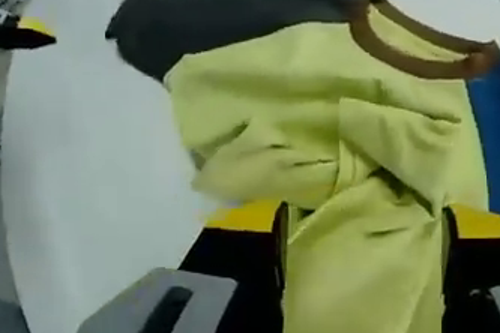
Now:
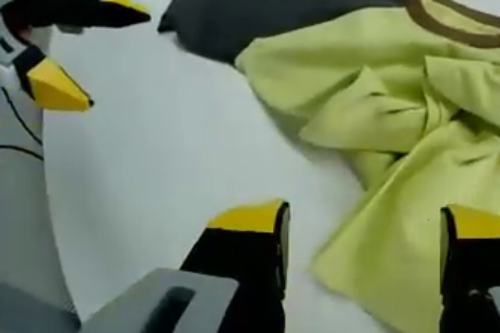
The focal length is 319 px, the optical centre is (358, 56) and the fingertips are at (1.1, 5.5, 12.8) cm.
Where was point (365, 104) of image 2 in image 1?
[262, 157]
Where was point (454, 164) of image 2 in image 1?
[361, 235]
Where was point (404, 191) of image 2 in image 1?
[305, 259]
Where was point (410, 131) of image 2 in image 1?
[319, 186]
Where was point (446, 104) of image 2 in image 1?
[364, 158]
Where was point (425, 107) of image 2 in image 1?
[337, 160]
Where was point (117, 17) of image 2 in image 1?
[34, 40]
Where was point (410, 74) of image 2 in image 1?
[328, 116]
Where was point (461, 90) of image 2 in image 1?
[380, 145]
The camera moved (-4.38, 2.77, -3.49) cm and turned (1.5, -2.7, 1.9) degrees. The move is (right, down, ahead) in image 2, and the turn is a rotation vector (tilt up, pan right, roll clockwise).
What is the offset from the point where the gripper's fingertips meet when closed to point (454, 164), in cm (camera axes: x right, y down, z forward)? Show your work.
Match in image 1: (361, 235)
Lens distortion: too large to triangulate
Depth ≈ 16.6 cm
Right of the camera ≈ 5.4 cm
Down from the camera ≈ 6.0 cm
Offset = (right, down, depth) - fingertips = (5.4, 6.0, 16.6) - (1.1, 5.5, 12.8) = (4.3, 0.5, 3.8) cm
Would closing now pinch that exact spot? no
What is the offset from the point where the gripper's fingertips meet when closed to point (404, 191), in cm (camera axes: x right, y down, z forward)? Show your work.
Match in image 1: (305, 259)
Lens distortion: too large to triangulate
Depth ≈ 16.2 cm
Right of the camera ≈ 2.5 cm
Down from the camera ≈ 7.4 cm
Offset = (right, down, depth) - fingertips = (2.5, 7.4, 16.2) - (1.1, 5.5, 12.8) = (1.4, 1.9, 3.4) cm
Would closing now pinch that exact spot? no
